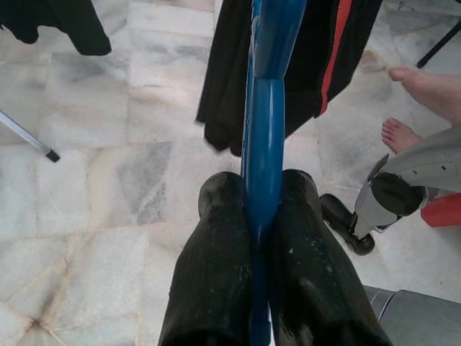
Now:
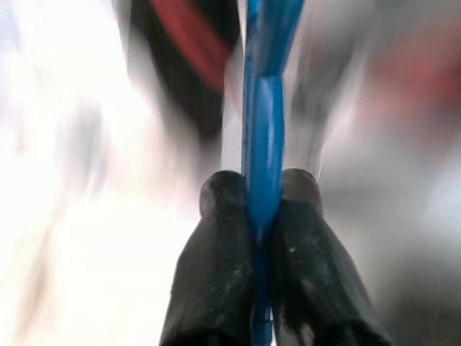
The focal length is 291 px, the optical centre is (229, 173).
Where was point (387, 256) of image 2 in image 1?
out of view
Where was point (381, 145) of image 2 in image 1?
[431, 289]
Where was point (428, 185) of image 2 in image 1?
out of view
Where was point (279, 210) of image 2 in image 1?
on the gripper
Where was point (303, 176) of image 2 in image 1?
on the gripper
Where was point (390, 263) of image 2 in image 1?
out of view
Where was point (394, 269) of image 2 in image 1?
out of view
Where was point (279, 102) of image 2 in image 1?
on the gripper
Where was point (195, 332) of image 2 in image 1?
on the gripper
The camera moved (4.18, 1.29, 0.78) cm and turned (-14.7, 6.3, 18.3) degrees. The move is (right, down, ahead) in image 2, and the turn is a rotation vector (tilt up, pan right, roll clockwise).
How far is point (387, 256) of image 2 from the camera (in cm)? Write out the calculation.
Same point in image 1: out of view, so can't triangulate
Estimated depth ≈ 83.2 cm
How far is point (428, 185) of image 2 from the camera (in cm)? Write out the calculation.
Same point in image 1: out of view, so can't triangulate
Estimated depth ≈ 85.4 cm
